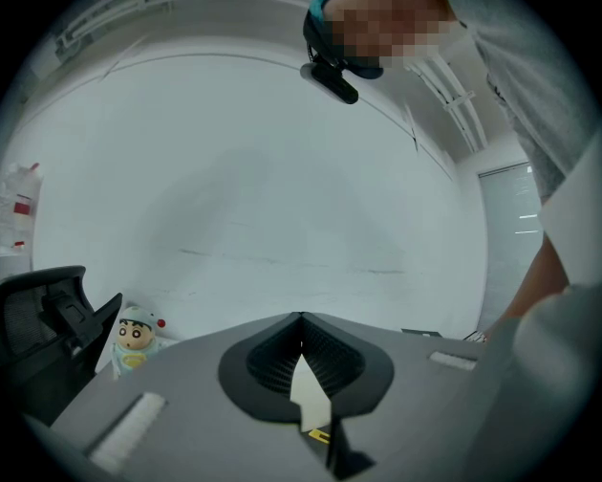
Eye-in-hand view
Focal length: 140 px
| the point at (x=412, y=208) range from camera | 31.5in |
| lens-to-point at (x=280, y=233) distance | 19.0in |
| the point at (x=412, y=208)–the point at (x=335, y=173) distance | 24.8in |
